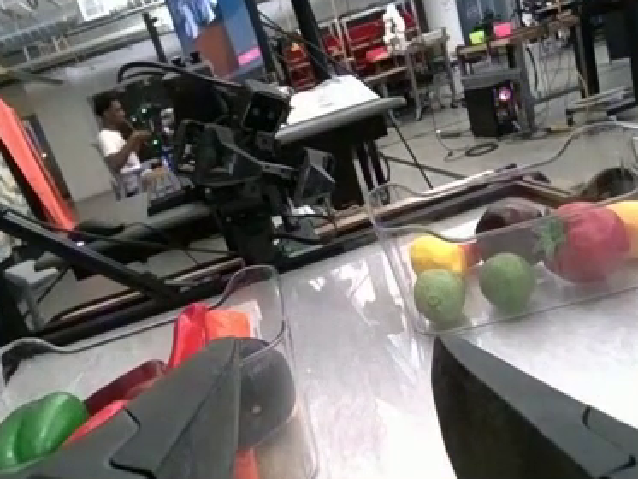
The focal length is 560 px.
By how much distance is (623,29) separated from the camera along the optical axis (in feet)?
16.306

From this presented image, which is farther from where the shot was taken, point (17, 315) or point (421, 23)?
point (421, 23)

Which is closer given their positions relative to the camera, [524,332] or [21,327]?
[524,332]

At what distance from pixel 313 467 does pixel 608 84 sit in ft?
18.436

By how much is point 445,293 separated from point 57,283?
672mm

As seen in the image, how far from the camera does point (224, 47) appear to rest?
1.166 m

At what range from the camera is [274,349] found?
319 mm

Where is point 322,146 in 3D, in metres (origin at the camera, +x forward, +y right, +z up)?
(1.290, 0.005, 0.211)

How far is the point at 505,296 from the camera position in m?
0.477

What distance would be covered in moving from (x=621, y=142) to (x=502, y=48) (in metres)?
4.949

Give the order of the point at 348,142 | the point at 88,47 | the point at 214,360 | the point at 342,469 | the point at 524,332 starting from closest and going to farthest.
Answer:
the point at 214,360
the point at 342,469
the point at 524,332
the point at 348,142
the point at 88,47

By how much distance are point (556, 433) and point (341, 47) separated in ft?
17.714

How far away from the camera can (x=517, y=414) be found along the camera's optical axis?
0.075 meters

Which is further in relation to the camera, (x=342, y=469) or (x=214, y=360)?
(x=342, y=469)

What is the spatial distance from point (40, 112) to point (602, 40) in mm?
4927

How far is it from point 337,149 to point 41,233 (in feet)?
2.461

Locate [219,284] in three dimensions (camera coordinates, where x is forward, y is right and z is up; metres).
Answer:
(0.782, -0.141, -0.065)

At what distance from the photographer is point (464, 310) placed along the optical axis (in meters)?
0.483

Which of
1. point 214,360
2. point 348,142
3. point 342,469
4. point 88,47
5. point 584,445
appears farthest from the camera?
point 88,47

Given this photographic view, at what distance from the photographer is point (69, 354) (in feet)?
2.322

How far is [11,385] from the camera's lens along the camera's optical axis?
0.659 meters

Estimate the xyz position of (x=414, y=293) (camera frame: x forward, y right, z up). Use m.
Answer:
(0.502, 0.084, -0.048)

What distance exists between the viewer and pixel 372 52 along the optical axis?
17.359 feet
